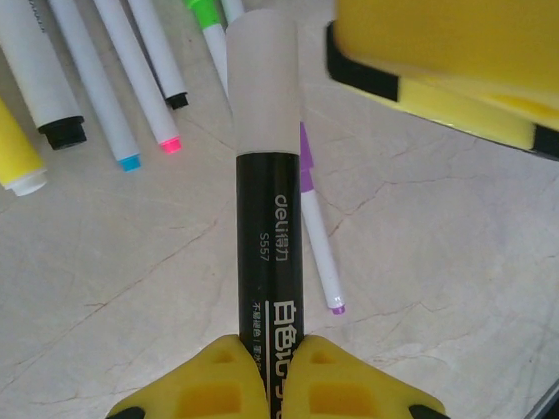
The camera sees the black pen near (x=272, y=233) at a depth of 0.082 metres.
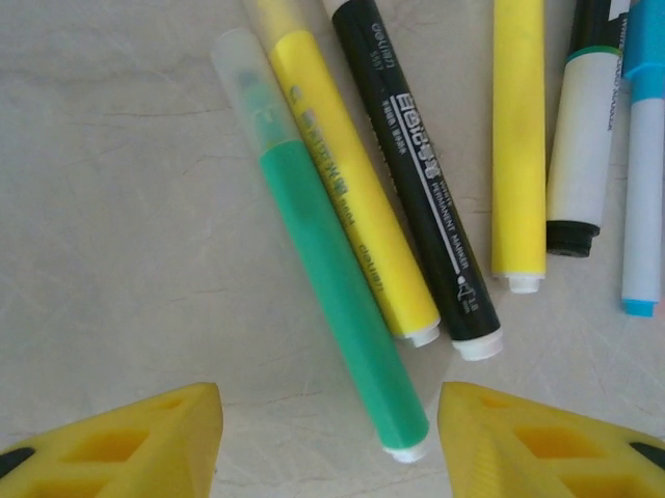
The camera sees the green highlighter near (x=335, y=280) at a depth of 0.113 metres.
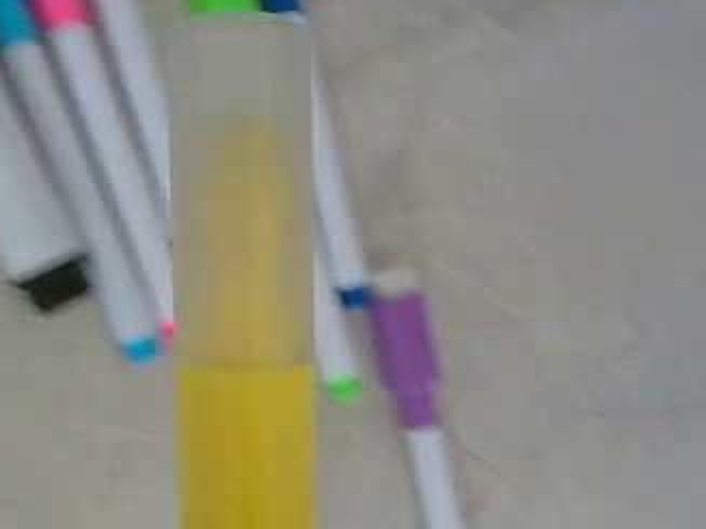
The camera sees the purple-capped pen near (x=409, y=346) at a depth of 0.217 metres.
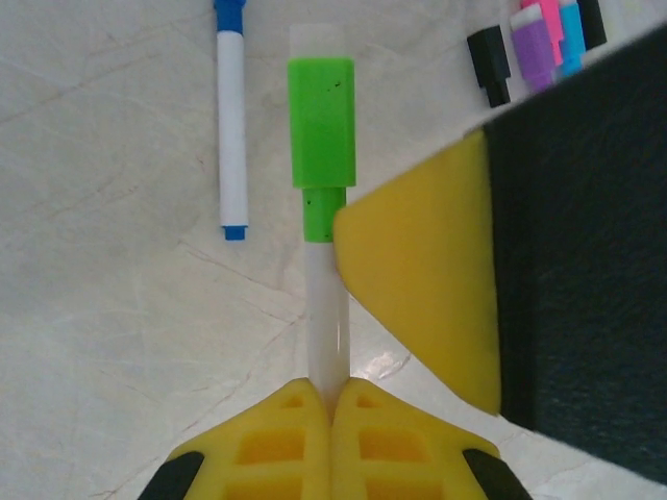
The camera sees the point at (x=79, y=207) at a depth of 0.135 metres.
